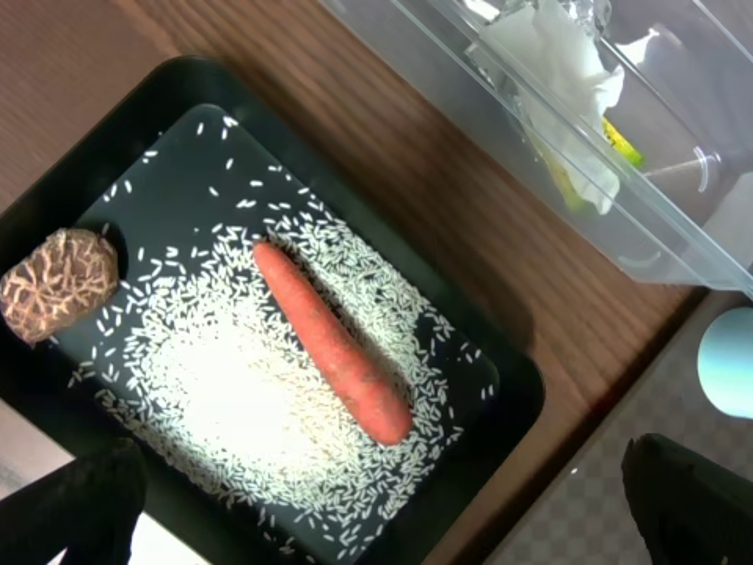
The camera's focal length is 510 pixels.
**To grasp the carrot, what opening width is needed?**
2.3 cm

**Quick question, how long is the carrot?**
13.5 cm

